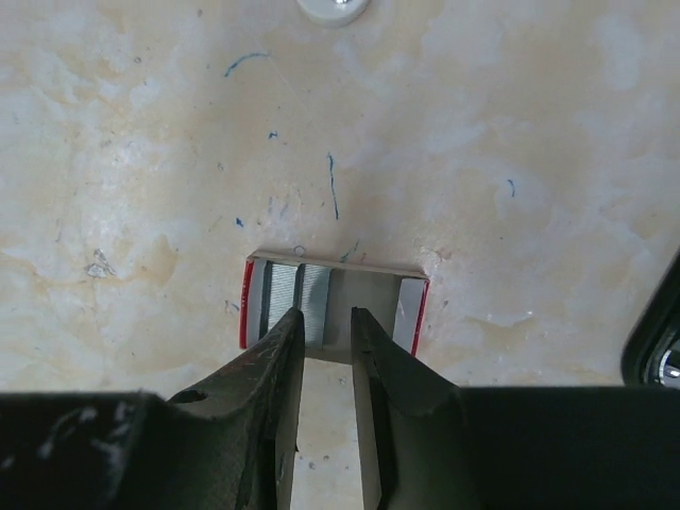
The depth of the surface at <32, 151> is 16.0cm.
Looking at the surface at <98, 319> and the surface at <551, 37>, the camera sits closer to the surface at <551, 37>.
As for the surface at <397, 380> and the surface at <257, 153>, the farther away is the surface at <257, 153>.
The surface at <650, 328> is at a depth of 15.6cm.
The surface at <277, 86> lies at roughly 15.1cm from the camera.
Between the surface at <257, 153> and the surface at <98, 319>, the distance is 9.7cm.
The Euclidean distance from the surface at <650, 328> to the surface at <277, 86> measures 16.6cm.
